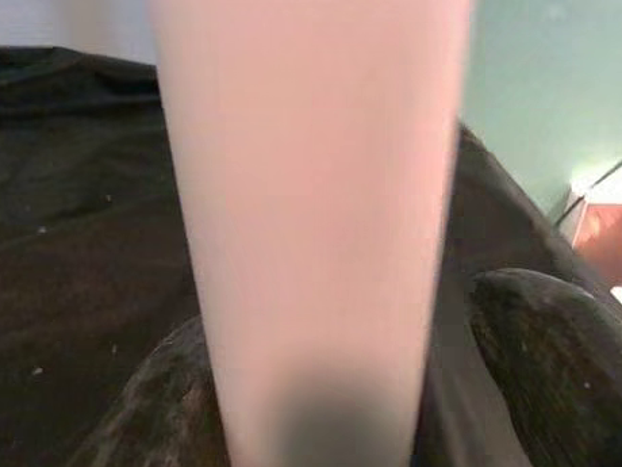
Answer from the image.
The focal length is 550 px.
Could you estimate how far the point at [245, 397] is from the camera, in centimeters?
6.7 cm.

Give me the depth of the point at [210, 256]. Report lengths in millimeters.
65 mm.

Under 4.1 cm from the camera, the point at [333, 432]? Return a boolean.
False

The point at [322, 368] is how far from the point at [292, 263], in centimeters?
1.3 cm.

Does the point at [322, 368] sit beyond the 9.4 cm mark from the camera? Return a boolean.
False

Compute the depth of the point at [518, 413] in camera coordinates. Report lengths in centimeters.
7.9 cm.

